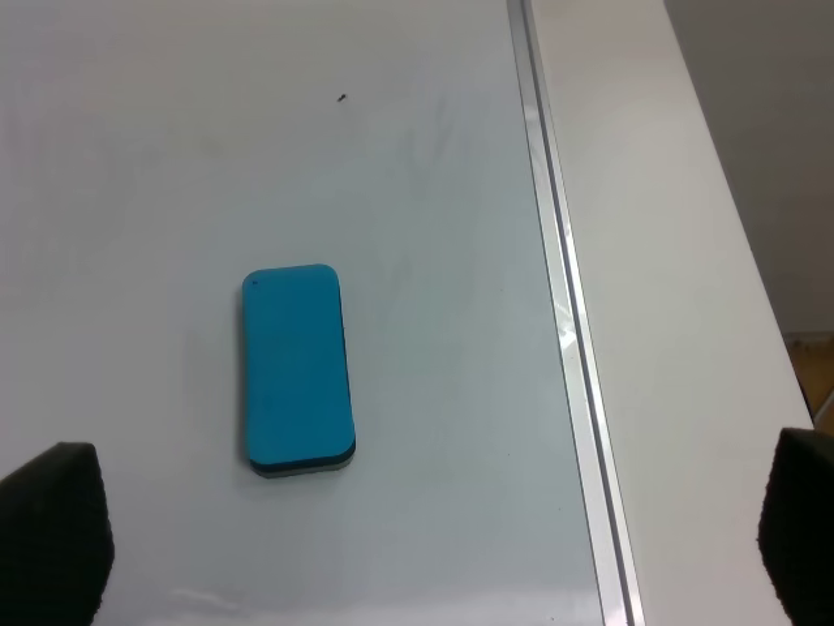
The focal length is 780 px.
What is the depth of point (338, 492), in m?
0.369
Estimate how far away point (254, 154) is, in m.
0.474
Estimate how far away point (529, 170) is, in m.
0.476
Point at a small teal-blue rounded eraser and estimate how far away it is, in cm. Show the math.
Location: (297, 369)
Opposite edges: (244, 375), (346, 365)
Span in the image = √((346 − 244)² + (375 − 365)²) = 102 px
Real span ≈ 4.8 cm
Distance = focal length × real span ÷ span in the image = 780 × 4.8 ÷ 102 = 36.7 cm
